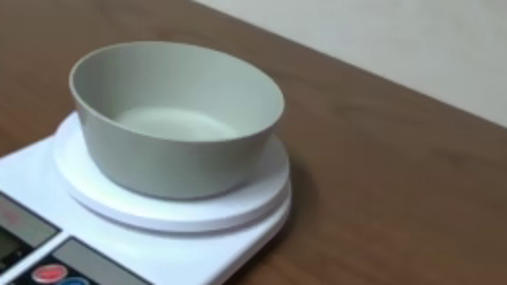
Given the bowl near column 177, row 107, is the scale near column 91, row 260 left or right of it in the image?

left

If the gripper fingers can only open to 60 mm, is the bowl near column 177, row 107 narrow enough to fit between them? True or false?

false

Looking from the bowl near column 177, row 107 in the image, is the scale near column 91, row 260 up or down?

down

